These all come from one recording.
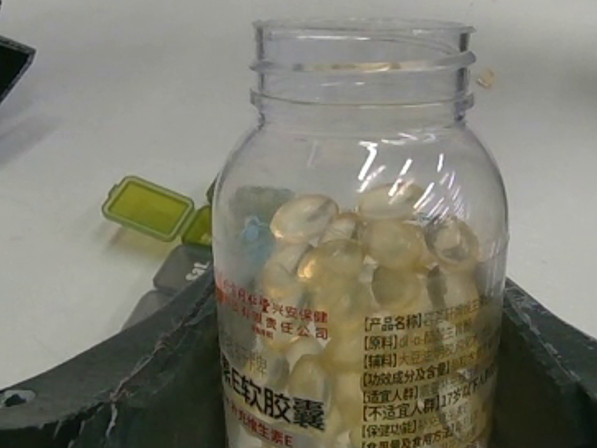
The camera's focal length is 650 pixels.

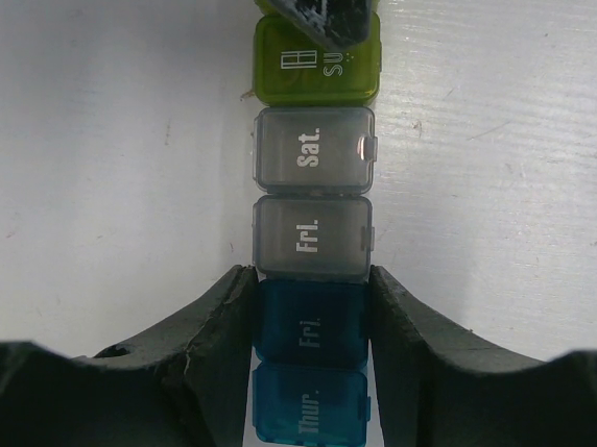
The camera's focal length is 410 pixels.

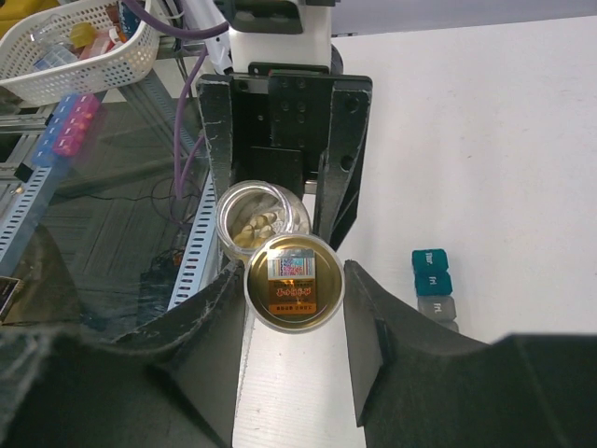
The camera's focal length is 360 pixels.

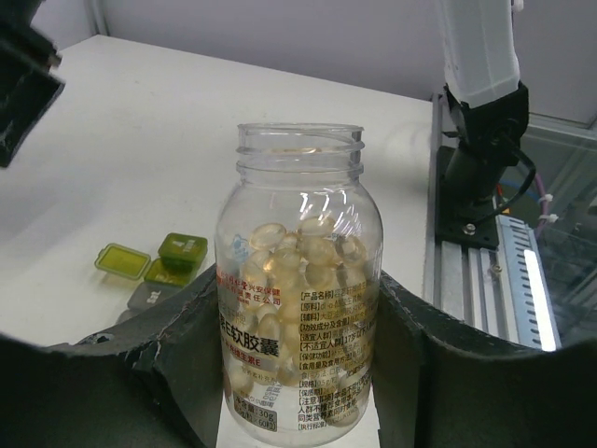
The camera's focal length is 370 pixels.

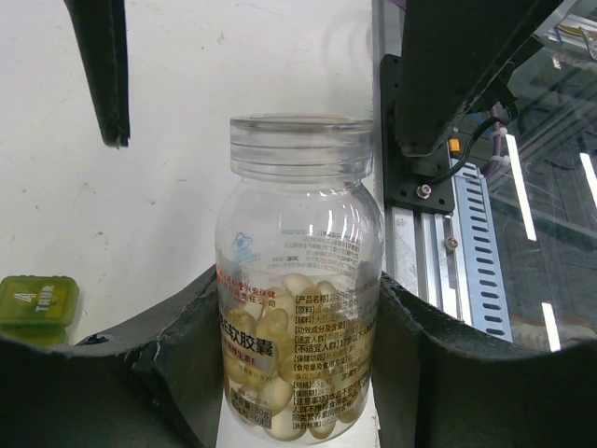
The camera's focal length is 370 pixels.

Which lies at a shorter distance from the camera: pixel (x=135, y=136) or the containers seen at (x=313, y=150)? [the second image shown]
the containers seen at (x=313, y=150)
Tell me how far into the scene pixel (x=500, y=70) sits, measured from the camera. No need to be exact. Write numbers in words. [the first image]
forty-four centimetres
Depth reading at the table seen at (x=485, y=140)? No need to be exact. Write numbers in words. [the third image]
fifty-two centimetres
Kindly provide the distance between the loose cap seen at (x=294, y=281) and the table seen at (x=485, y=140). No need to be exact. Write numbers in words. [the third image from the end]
forty-nine centimetres
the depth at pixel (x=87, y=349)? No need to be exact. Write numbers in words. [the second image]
eighteen centimetres
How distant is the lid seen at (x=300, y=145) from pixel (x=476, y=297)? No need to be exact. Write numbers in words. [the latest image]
twenty-nine centimetres
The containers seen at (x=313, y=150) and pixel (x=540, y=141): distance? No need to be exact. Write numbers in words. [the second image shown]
eight centimetres
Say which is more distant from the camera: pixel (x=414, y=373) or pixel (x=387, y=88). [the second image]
pixel (x=387, y=88)
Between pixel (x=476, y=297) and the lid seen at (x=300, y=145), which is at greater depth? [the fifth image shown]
pixel (x=476, y=297)
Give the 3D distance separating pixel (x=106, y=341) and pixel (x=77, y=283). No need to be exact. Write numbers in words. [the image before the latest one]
thirty-one centimetres
